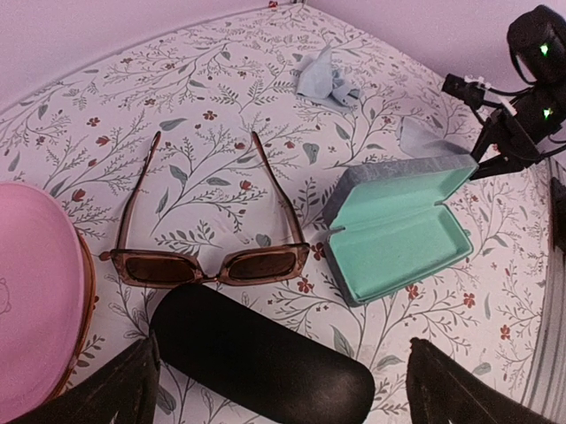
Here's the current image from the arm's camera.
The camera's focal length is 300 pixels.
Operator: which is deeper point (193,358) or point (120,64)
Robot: Point (120,64).
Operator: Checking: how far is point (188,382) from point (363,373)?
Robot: 0.122 m.
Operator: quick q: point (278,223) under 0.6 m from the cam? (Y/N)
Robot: Y.
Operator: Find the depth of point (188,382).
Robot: 0.182 m.
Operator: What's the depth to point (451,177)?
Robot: 0.251 m.
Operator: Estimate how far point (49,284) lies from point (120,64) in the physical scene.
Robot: 0.340 m.
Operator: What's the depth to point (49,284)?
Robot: 0.179 m.
